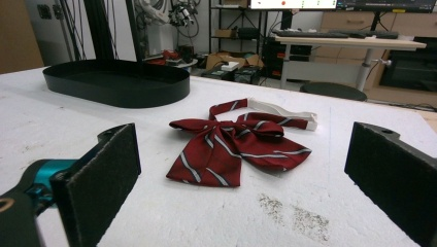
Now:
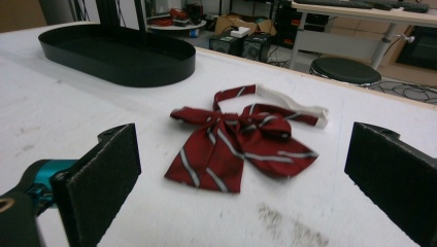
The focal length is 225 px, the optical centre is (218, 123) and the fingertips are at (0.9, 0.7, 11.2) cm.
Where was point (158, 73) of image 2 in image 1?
[155, 94]
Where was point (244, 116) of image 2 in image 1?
[238, 123]
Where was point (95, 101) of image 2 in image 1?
[97, 121]
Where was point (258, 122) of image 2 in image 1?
[252, 127]
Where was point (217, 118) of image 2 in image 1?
[214, 126]
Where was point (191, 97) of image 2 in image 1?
[187, 113]
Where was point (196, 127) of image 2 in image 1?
[194, 134]
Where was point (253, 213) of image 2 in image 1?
[254, 203]
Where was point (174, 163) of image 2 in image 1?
[175, 164]
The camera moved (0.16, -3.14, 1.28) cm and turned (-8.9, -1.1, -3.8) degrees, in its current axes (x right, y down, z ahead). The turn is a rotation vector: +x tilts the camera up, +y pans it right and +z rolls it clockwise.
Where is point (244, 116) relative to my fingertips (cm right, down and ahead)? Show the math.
Match in image 1: (238, 123)
Lens distortion: small
Corrected for the turn = (238, 123) rotated by (8.9, 1.1, 3.8) degrees = (244, 89)
Disparity in y = 89 − 116 = -27 px
Pixels from centre = 89 − 123 = -34 px
Depth = (focal length × move down − pixels from centre × move ahead) ÷ disparity = (225 × (-3.14) − (-34) × 1.28) ÷ (-27) = (-706.5 − (-43.52)) ÷ (-27) = -662.98 ÷ (-27) = 24.6 cm
Right of the camera = (x − centre x) × depth ÷ focal length = (244 − 218) × 24.6 ÷ 225 = 2.8 cm
Down from the camera = (y − centre y) × depth ÷ focal length = (116 − 123) × 24.6 ÷ 225 = -0.8 cm
From the fingertips = (right, down, depth) − fingertips = (2.8, -0.8, 24.6) − (0.9, 0.7, 11.2) = (1.9, -1.5, 13.4) cm
Would closing now pinch that exact spot? no
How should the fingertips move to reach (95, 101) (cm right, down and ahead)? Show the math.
Match in image 1: (97, 121)
Lens distortion: small
Corrected for the turn = (97, 121) rotated by (8.9, 1.1, 3.8) degrees = (102, 78)
Disparity in y = 78 − 101 = -23 px
Pixels from centre = 78 − 123 = -45 px
Depth = (focal length × move down − pixels from centre × move ahead) ÷ disparity = (225 × (-3.14) − (-45) × 1.28) ÷ (-23) = (-706.5 − (-57.6)) ÷ (-23) = -648.9 ÷ (-23) = 28.2 cm
Right of the camera = (x − centre x) × depth ÷ focal length = (95 − 218) × 28.2 ÷ 225 = -15.4 cm
Down from the camera = (y − centre y) × depth ÷ focal length = (101 − 123) × 28.2 ÷ 225 = -2.8 cm
From the fingertips = (right, down, depth) − fingertips = (-15.4, -2.8, 28.2) − (0.9, 0.7, 11.2) = (-16.3, -3.5, 17.0) cm
Would closing now pinch that exact spot? no
